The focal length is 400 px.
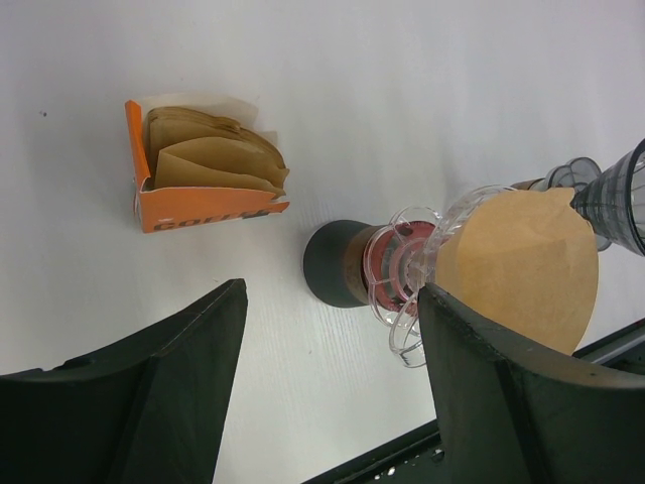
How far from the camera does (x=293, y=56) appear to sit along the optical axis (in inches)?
15.56

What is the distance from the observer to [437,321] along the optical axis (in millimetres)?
121

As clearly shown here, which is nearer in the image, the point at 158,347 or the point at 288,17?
the point at 158,347

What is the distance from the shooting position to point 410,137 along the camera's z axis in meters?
0.452

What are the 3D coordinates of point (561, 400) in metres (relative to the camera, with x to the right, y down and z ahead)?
(0.033, 0.023, 0.056)

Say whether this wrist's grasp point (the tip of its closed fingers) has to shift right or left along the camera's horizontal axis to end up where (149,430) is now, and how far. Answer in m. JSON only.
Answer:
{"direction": "left", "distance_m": 0.035}

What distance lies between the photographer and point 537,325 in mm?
208

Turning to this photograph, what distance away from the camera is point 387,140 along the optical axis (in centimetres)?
43.9

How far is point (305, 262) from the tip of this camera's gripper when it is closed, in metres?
0.241

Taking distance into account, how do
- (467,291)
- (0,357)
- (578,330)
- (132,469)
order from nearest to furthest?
(132,469)
(467,291)
(578,330)
(0,357)

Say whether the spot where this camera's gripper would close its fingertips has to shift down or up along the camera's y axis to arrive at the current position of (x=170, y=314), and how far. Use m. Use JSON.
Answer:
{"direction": "down", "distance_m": 0.043}

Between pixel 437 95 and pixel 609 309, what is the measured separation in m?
0.429

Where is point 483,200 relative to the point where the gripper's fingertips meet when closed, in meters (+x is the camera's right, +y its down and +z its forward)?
(0.079, -0.041, 0.054)

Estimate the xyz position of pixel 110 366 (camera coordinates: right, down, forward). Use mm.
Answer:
(-40, 23, 71)

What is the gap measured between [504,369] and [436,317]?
0.157 ft

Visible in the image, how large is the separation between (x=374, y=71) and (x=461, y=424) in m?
0.409

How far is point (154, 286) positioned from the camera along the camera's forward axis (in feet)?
1.112

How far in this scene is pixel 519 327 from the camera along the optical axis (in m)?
0.203

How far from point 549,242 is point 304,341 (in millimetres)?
253

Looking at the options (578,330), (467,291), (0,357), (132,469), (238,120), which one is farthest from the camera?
(0,357)

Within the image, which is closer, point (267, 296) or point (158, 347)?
point (158, 347)

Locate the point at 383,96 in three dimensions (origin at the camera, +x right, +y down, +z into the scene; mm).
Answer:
(62, -163, 438)

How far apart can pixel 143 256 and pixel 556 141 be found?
55.4 cm

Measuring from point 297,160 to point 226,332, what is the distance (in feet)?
0.958

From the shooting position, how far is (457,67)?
483mm

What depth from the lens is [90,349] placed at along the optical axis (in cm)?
31.8

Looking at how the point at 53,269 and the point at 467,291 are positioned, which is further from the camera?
the point at 53,269
